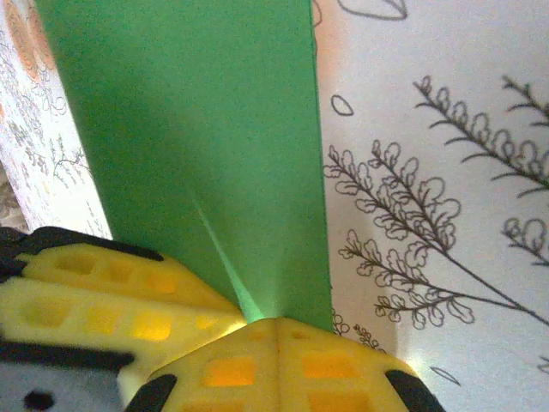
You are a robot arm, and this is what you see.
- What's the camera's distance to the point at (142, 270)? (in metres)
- 0.103 metres
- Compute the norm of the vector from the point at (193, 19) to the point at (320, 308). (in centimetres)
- 7.1 centimetres
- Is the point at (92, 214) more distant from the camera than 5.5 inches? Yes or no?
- Yes
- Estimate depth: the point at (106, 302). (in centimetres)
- 8.3 centimetres
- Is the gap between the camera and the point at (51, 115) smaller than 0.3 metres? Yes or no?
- Yes
